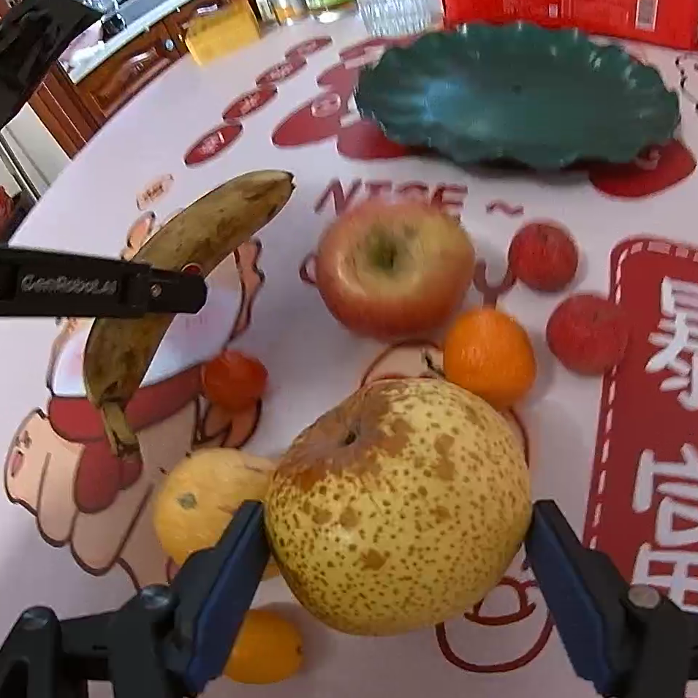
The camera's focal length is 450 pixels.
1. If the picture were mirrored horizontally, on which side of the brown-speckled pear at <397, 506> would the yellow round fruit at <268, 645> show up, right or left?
right
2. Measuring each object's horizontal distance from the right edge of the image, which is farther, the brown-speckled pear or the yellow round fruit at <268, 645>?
the yellow round fruit
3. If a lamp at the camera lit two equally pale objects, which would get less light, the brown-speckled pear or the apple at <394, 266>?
the apple
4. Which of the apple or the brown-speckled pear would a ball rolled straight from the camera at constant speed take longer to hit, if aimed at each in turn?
the apple
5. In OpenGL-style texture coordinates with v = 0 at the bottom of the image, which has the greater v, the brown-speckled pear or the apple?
the apple
